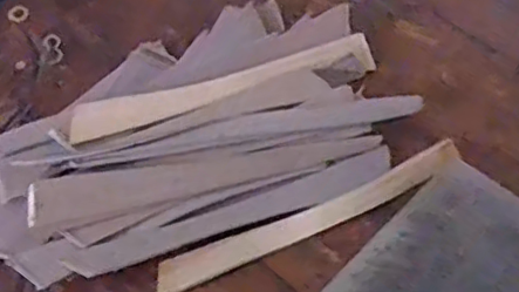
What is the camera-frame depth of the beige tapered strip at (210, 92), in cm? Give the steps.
Edges: (60, 129), (370, 50)
True size across the view ≈ 18.7 cm
Size in the image = √((370 − 60)² + (129 − 50)²) = 320 px
Focal length ≈ 700 px
Depth = focal length × true size / size in the image = 700 × 18.7 / 320 = 40.9 cm
